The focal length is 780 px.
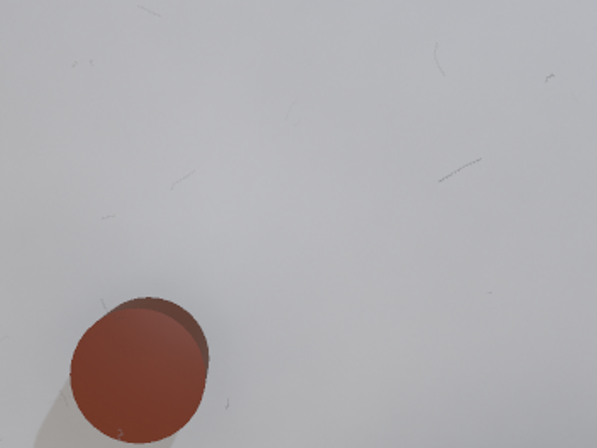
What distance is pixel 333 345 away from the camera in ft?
0.663

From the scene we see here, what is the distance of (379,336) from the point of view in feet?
0.666

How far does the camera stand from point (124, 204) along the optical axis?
7.76 inches

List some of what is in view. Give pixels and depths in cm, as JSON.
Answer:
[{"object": "cylinder", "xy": [141, 370], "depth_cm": 17.4}]

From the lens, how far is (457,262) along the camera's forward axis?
20.4cm

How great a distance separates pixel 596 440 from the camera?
8.18 inches

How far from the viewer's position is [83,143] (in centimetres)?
19.6
